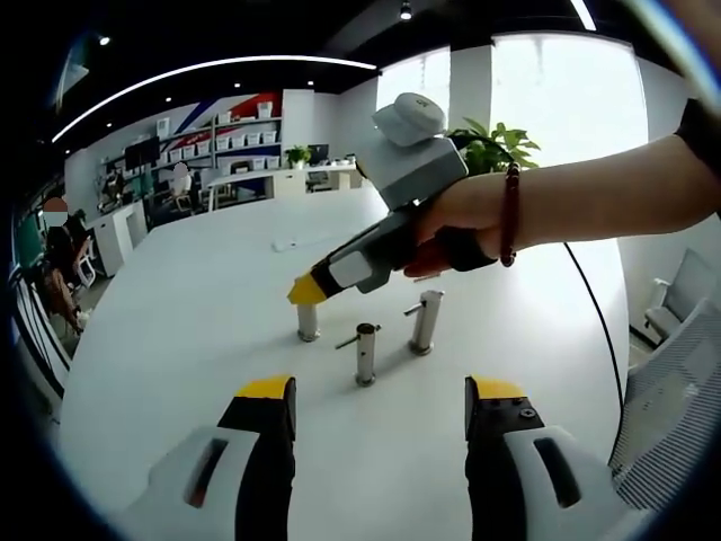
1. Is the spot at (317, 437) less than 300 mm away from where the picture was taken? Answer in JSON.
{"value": true}
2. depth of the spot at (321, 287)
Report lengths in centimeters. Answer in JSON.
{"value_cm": 19.4}
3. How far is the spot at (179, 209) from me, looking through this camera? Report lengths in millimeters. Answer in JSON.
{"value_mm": 2777}
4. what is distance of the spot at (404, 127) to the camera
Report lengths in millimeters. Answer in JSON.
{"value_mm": 132}
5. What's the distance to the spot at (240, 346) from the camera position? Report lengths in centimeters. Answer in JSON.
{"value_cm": 22.1}
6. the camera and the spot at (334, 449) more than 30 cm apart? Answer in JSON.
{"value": false}
